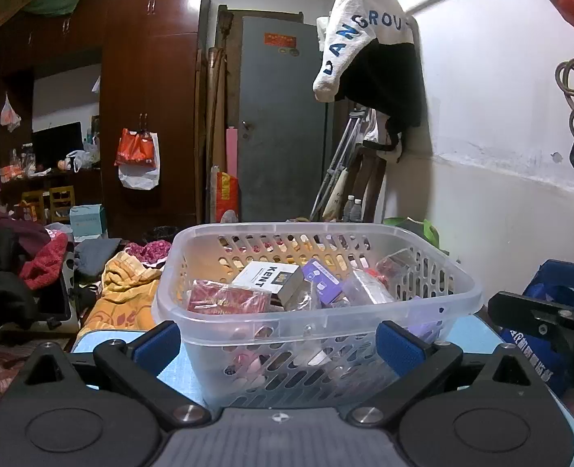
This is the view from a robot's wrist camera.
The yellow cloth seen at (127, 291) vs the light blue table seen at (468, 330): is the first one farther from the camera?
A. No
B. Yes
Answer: B.
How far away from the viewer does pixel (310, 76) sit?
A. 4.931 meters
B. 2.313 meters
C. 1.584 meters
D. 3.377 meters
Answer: B.
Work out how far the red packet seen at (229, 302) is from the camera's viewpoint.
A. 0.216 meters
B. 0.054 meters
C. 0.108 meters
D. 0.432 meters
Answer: A.
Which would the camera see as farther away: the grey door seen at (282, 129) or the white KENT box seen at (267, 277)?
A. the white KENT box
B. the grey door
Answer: B.
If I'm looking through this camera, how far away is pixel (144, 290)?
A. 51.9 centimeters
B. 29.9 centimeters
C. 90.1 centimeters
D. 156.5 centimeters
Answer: C.
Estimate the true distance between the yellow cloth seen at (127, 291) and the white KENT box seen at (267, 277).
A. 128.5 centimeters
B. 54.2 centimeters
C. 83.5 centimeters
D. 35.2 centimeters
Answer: C.
